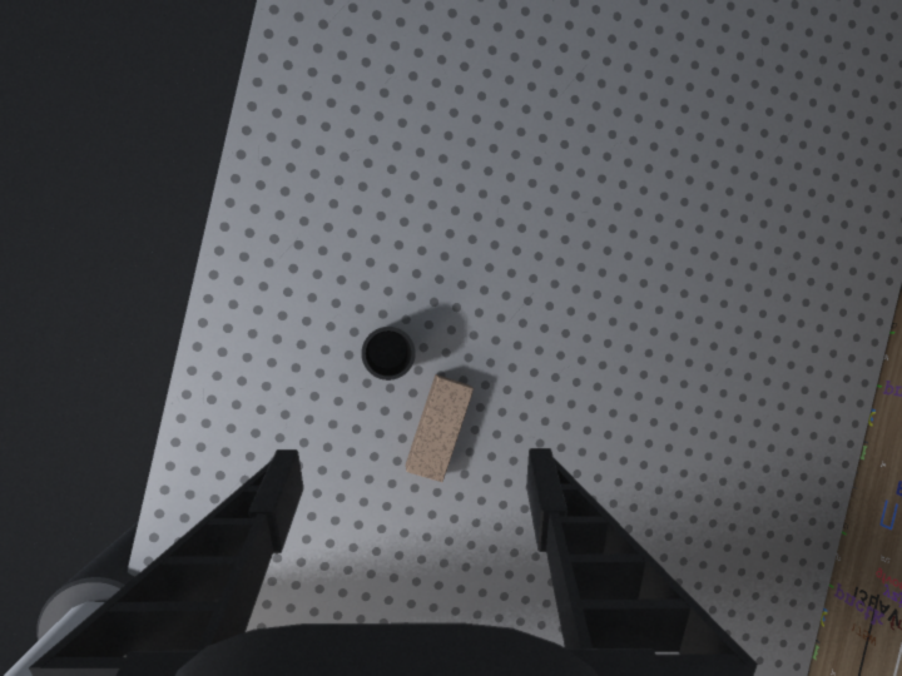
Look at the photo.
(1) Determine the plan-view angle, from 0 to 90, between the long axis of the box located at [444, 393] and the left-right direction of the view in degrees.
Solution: 71°
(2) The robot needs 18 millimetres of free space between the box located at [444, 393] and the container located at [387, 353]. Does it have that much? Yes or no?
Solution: yes
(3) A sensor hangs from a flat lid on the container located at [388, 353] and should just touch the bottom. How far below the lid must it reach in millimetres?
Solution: 48 millimetres
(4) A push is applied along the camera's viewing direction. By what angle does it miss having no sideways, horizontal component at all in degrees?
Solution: 8°
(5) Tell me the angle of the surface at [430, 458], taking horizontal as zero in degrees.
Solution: 0°
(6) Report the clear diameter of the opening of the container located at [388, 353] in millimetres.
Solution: 38 millimetres
